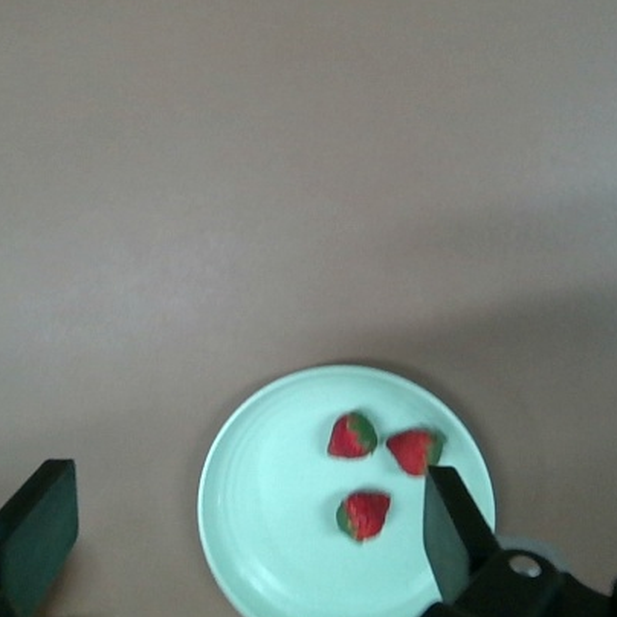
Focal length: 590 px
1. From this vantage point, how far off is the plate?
I'd say 42.3 cm.
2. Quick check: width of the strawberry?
About 3.0 cm across.
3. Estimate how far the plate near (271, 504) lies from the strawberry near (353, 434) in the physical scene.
It's about 8.9 cm.
